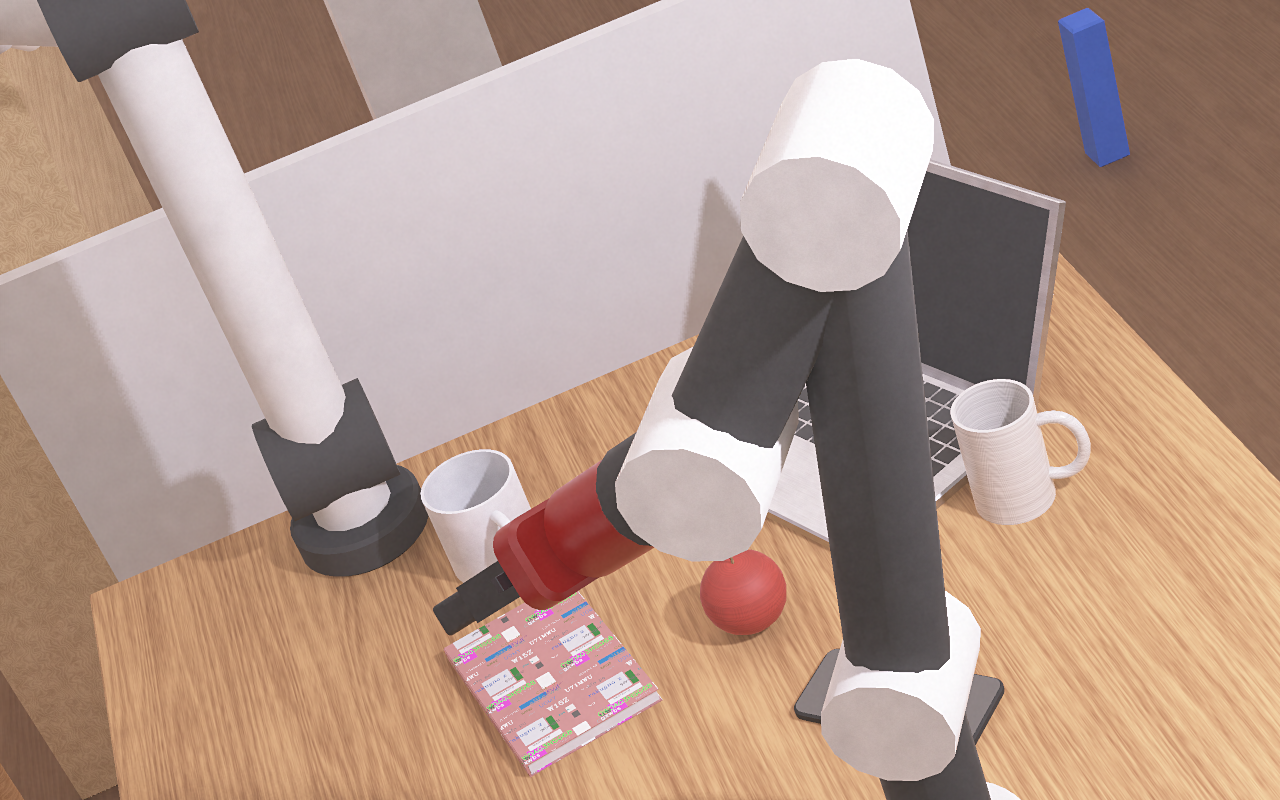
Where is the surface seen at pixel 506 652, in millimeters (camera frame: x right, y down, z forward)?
(-110, 207, 1879)

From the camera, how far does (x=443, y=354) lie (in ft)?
7.723

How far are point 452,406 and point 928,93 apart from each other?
0.591 metres

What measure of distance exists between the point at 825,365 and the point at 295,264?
1080 mm

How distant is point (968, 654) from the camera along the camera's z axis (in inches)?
57.53

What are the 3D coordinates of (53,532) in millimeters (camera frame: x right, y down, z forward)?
(-730, 165, 2848)

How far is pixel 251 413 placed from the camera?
2.325 metres

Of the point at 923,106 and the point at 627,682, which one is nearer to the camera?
the point at 923,106

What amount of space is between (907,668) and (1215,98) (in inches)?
94.98

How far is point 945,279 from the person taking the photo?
1.973 meters

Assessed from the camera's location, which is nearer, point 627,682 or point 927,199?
point 627,682

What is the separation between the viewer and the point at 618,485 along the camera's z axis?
4.272 ft

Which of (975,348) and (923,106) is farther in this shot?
(975,348)

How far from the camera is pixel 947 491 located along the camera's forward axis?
6.175ft

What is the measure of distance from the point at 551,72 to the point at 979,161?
62.20 inches

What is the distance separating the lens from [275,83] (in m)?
4.666

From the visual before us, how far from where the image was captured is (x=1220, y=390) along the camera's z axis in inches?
120.49
